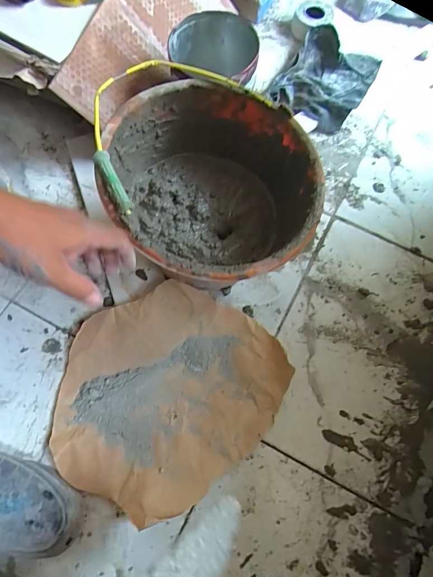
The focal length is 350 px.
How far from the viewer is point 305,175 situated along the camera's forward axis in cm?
46.5

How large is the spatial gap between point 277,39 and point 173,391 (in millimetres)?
771

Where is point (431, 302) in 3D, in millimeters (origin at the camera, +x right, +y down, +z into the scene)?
(365, 23, 603)

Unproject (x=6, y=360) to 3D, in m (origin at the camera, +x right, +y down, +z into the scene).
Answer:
(-0.323, 0.112, 0.546)

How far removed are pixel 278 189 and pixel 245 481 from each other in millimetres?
423

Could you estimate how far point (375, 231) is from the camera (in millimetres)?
644

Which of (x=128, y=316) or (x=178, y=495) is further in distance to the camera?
(x=128, y=316)

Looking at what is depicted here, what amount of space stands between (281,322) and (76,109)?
0.489 m

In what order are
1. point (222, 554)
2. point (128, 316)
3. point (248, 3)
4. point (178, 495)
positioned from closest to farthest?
point (222, 554)
point (178, 495)
point (128, 316)
point (248, 3)

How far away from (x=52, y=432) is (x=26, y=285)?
23.4 centimetres

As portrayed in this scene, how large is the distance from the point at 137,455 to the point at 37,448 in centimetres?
14.4

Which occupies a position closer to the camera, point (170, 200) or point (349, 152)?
point (170, 200)

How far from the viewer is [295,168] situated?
480 millimetres

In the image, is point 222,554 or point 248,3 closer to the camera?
point 222,554

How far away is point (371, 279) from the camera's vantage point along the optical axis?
0.608m

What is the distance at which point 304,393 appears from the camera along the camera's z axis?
543 mm

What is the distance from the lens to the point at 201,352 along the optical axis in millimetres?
553

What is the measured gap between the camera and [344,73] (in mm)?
737

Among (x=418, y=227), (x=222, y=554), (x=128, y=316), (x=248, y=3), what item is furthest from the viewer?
(x=248, y=3)

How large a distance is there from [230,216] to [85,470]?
16.55 inches

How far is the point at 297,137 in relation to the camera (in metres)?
0.466

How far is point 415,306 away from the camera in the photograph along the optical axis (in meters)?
0.600

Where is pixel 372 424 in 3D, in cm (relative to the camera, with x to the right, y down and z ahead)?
(23.4, 20.4, 53.3)
